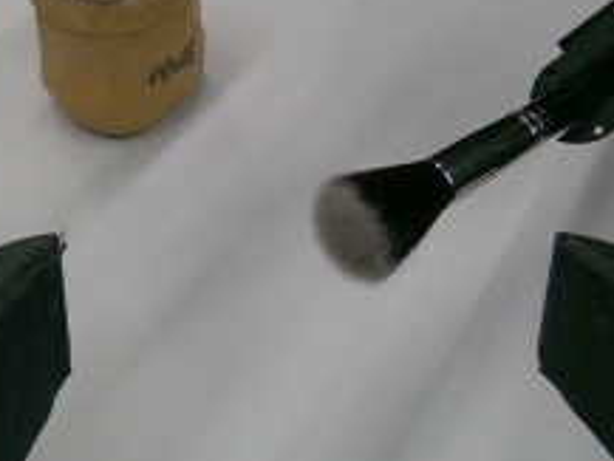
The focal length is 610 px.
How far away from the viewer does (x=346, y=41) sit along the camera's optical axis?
0.363 meters

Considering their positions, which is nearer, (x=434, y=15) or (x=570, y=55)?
(x=570, y=55)

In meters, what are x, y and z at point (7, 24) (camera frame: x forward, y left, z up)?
(0.344, 0.177, 0.123)

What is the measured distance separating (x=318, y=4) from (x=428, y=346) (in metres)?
0.231

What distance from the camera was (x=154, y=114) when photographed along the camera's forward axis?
29.6cm

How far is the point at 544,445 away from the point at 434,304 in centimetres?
6.6

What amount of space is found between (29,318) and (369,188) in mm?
81

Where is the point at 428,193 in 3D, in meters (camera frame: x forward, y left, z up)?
(0.149, -0.028, 0.009)

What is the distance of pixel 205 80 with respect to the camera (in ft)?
1.091

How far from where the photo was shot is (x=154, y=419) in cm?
22.3

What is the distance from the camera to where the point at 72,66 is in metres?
0.269

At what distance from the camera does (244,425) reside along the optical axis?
8.88 inches

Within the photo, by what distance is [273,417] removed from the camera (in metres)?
0.229

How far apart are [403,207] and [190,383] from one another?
0.129 meters

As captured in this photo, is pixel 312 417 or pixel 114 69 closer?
pixel 312 417

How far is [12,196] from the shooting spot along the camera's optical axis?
0.897 feet

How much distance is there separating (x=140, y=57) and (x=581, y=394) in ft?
0.766

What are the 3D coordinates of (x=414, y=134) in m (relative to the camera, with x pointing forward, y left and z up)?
(0.324, -0.054, 0.050)

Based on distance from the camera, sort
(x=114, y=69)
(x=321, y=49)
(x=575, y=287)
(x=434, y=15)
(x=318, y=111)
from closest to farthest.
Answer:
1. (x=575, y=287)
2. (x=114, y=69)
3. (x=318, y=111)
4. (x=321, y=49)
5. (x=434, y=15)

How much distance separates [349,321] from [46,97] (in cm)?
19.8

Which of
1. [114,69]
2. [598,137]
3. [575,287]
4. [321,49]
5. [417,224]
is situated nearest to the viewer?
[575,287]

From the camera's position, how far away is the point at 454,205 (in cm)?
29.9

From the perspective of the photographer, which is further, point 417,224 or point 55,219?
point 55,219
